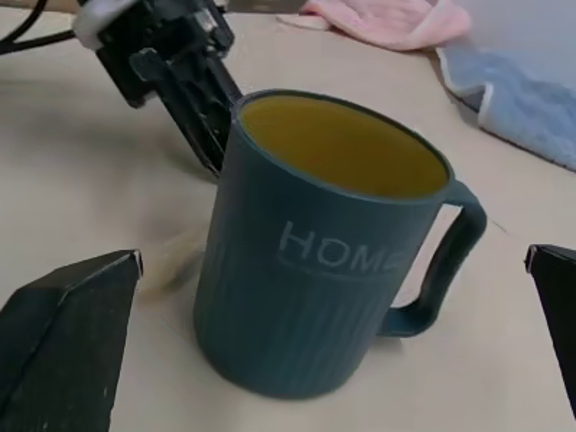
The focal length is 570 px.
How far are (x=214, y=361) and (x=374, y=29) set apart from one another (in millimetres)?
617

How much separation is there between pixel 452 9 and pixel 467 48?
0.193 ft

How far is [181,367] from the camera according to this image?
21.6 centimetres

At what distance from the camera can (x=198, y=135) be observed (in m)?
0.29

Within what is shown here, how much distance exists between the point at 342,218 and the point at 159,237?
13.4 cm

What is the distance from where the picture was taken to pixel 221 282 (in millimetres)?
203

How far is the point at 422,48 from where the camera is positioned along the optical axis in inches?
30.24

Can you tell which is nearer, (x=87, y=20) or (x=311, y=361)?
(x=311, y=361)

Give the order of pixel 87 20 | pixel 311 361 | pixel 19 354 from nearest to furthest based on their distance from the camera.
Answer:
1. pixel 19 354
2. pixel 311 361
3. pixel 87 20

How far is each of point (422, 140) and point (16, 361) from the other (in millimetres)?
182

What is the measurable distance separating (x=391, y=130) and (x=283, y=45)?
42.7cm

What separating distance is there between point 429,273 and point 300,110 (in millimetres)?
85

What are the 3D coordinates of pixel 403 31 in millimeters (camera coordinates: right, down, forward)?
(154, -245, 745)

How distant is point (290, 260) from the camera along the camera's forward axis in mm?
181

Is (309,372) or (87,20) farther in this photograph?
(87,20)

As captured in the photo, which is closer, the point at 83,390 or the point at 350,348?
the point at 83,390

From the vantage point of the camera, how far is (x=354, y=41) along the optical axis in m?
0.73

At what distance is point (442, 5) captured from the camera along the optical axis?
0.78m

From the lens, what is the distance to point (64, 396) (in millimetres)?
72

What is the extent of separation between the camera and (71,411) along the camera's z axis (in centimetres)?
7.3

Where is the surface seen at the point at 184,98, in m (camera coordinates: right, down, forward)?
(-0.051, -0.058, 0.283)

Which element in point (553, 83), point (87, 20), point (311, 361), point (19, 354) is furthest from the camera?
point (553, 83)

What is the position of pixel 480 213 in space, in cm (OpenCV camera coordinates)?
(7.3, -0.1, 21.2)
